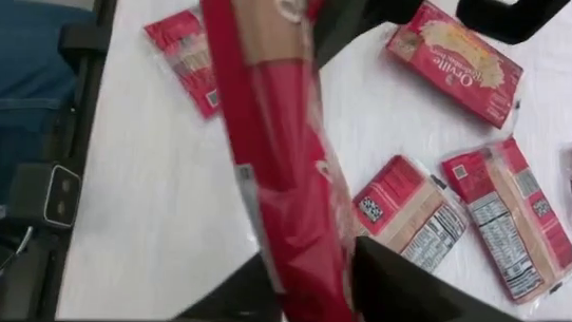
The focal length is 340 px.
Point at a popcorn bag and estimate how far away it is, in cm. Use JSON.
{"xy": [491, 178], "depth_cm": 36.2}
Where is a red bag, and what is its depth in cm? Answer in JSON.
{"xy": [289, 175], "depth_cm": 6.3}
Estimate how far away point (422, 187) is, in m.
0.34
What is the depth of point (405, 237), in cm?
32.7
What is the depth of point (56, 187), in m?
0.25
